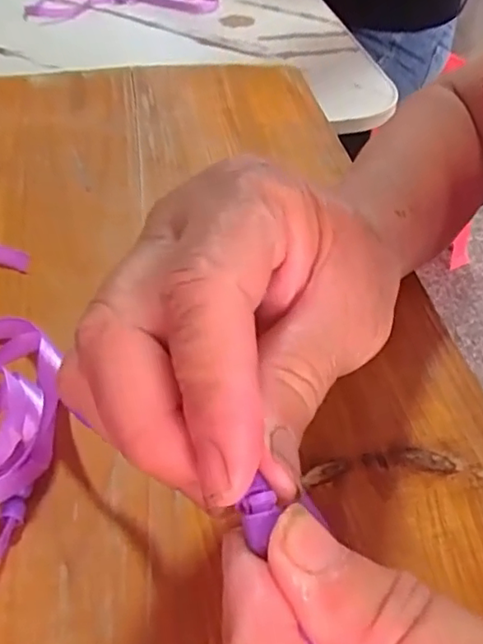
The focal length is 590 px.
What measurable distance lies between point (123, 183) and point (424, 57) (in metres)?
0.836

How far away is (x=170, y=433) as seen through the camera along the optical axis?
129 mm

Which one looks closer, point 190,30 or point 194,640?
point 194,640

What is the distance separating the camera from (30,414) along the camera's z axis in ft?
0.767

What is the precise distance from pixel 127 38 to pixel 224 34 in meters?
0.137

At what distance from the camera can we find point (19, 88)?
47.9 cm

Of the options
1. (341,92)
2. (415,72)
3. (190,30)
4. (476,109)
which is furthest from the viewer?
(415,72)

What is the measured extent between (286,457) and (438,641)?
0.044m

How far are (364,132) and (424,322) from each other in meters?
0.307

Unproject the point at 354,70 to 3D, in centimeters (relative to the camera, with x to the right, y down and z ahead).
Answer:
(11.8, -26.2, 61.7)

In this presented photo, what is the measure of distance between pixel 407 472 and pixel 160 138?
28.3 centimetres

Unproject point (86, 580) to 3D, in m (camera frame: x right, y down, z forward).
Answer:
(-0.053, 0.090, 0.206)

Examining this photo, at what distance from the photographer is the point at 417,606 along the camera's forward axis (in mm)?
105

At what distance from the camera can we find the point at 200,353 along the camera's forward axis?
0.395 ft

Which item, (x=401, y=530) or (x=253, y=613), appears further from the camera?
(x=401, y=530)

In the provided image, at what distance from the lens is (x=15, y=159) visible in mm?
406

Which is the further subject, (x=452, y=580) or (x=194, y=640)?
(x=452, y=580)

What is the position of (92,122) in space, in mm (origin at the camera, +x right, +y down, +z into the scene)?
(-106, -142, 433)

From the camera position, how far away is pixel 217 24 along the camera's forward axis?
0.707 meters

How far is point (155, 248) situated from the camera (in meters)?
0.152

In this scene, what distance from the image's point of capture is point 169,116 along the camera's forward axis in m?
0.446

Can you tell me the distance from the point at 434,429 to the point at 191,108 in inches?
12.15

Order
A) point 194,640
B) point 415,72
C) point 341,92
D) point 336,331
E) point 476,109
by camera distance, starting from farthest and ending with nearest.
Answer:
point 415,72
point 341,92
point 476,109
point 194,640
point 336,331
